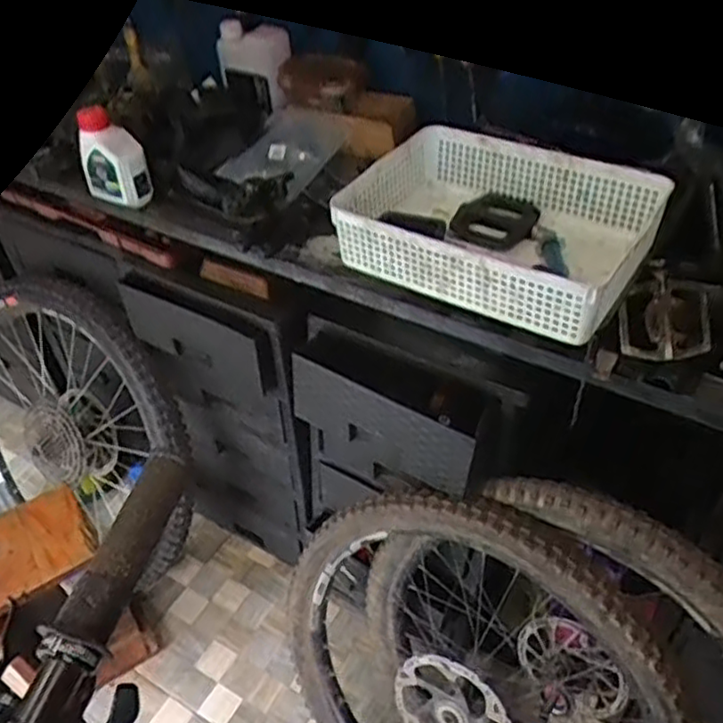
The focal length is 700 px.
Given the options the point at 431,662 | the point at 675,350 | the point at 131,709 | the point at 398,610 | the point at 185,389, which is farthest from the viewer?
the point at 185,389

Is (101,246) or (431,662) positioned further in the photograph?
(101,246)

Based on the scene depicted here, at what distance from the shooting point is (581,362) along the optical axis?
801 mm

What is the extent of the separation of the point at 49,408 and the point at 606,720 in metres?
1.163

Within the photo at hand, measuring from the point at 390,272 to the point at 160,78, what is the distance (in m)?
0.844

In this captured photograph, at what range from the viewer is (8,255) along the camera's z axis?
1.442m

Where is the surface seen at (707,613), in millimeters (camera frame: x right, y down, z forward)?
(416, 304, 838)

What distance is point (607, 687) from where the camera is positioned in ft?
3.456

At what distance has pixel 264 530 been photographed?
159.2 centimetres

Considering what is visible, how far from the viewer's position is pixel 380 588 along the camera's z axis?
3.846 feet

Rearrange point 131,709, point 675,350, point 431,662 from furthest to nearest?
point 431,662 → point 675,350 → point 131,709

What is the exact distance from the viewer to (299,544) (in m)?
1.484

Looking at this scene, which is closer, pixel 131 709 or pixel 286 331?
pixel 131 709

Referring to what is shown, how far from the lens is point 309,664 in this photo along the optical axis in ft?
4.044

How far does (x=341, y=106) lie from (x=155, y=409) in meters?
0.625

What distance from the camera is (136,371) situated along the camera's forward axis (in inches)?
50.26

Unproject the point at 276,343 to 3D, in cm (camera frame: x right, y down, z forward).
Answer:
(-13.3, -2.9, 109.2)

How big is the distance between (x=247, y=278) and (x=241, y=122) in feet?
0.871

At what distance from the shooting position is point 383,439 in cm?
100.8

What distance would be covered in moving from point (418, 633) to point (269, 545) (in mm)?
527

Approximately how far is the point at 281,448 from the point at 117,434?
38.6 cm

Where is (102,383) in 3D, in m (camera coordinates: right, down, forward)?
(-0.588, 0.050, 1.585)

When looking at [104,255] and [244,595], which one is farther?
[244,595]
